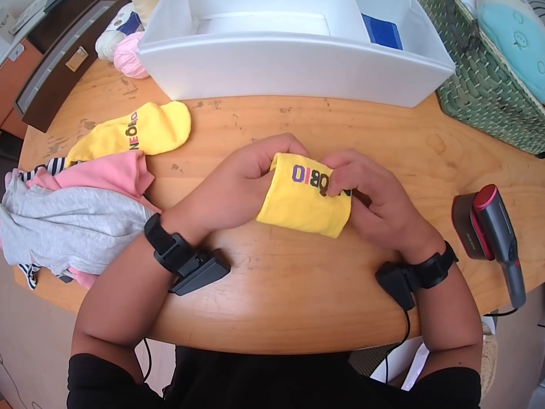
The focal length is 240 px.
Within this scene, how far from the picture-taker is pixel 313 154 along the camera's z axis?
11.79 inches

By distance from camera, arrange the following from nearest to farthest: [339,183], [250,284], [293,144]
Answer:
1. [339,183]
2. [293,144]
3. [250,284]

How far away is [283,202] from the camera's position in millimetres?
219

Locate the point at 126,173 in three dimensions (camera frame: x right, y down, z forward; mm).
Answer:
(-174, -36, 242)

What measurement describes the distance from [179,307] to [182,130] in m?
0.23

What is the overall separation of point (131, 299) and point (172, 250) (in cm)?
7.3

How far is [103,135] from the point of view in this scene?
26.9 cm

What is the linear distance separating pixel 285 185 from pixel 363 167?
72 millimetres

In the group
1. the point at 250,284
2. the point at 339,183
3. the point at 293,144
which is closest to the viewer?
the point at 339,183

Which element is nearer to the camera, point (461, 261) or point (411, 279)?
point (411, 279)

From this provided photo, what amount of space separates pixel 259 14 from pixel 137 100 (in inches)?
9.93

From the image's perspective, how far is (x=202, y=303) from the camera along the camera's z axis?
27.4cm

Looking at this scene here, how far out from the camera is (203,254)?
252 mm

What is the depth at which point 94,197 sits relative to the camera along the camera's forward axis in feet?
0.69

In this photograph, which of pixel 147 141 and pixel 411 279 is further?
pixel 147 141

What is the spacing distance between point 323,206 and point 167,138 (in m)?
0.21

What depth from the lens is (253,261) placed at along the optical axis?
28.1cm

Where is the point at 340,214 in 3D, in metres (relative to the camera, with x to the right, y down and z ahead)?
(0.067, 0.010, 0.228)

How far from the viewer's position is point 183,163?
0.952ft

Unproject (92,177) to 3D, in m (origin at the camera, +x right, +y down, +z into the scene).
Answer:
(-0.219, -0.032, 0.226)

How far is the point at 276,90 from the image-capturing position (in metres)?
0.30

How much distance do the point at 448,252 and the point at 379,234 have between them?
0.346 feet
